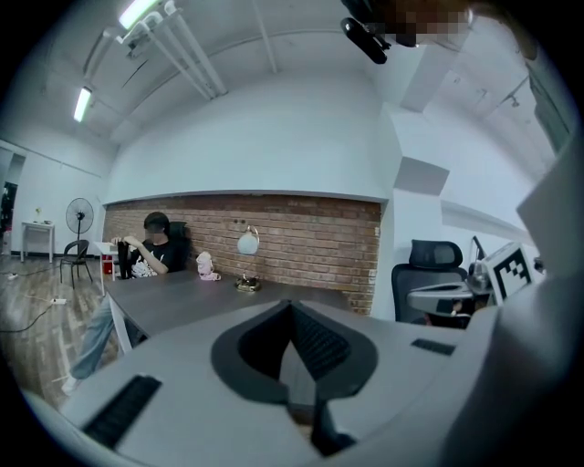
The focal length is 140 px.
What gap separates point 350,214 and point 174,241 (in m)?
1.494

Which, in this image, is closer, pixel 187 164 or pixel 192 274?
pixel 192 274

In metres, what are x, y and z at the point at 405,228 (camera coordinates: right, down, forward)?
(0.707, -0.029, 0.708)

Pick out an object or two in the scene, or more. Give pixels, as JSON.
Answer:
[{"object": "person", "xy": [145, 249]}]

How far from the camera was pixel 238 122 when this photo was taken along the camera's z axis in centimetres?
105.4

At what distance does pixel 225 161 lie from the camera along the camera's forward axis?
1021 mm

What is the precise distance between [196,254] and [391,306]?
1.574 metres

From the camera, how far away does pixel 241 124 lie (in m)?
1.045

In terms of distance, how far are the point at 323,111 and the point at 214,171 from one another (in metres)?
1.053

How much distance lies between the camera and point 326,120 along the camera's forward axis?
2.999 ft

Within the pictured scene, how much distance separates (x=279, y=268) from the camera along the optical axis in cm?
100.2

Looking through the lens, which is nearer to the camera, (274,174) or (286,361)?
(286,361)

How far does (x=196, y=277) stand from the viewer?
824 mm

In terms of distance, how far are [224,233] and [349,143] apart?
1229mm

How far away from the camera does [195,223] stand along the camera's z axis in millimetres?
1168

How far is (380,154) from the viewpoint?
0.828 m

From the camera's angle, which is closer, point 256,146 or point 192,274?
point 192,274

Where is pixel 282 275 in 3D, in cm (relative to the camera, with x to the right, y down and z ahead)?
(-6.3, 31.7, 99.3)
